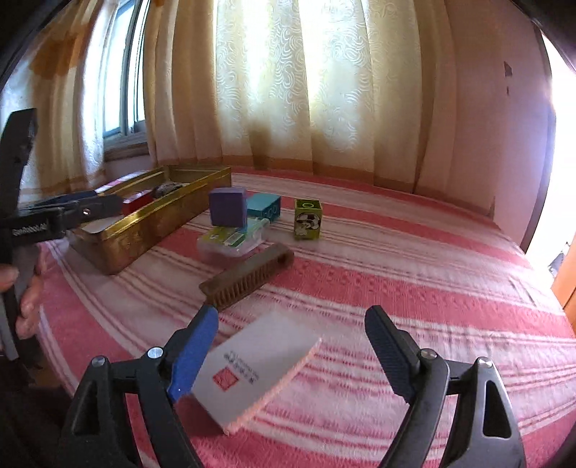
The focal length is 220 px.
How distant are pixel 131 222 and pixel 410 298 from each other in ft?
1.005

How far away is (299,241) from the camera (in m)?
0.266

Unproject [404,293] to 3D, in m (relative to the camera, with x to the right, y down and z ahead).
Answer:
(0.111, 0.045, 0.194)

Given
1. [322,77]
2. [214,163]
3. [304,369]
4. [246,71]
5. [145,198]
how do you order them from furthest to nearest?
[214,163], [246,71], [322,77], [145,198], [304,369]

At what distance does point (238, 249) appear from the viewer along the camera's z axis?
0.206m

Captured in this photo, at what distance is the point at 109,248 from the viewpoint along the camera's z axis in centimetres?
17.7

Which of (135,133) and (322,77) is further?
(135,133)

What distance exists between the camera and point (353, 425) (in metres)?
0.095

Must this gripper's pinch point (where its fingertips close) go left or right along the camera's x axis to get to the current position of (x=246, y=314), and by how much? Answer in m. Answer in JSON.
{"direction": "left", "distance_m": 0.037}

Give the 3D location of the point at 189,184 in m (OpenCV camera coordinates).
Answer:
(-0.145, -0.092, 0.285)

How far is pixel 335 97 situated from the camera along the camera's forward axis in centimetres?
41.3

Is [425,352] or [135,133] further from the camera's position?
[135,133]

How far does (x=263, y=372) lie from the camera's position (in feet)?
0.337

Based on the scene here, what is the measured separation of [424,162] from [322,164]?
25.6 cm

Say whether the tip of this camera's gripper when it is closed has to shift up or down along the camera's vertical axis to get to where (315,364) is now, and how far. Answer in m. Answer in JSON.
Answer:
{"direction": "down", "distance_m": 0.042}

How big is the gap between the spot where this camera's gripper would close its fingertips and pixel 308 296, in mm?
62

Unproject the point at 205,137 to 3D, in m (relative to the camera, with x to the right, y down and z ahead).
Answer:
(-0.245, -0.317, 0.545)

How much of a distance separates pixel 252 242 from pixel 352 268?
0.109 m

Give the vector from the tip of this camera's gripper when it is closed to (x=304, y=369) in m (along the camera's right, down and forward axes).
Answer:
(0.008, 0.044, 0.001)

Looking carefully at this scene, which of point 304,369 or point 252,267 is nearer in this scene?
point 304,369

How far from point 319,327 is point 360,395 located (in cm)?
6.2

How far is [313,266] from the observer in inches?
8.93

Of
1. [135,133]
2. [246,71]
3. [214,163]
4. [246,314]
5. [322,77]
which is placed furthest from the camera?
[135,133]

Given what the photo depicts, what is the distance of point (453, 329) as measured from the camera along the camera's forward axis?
15.1cm

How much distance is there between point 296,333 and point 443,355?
0.124m

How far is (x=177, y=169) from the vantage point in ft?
1.417

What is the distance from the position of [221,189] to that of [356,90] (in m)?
0.390
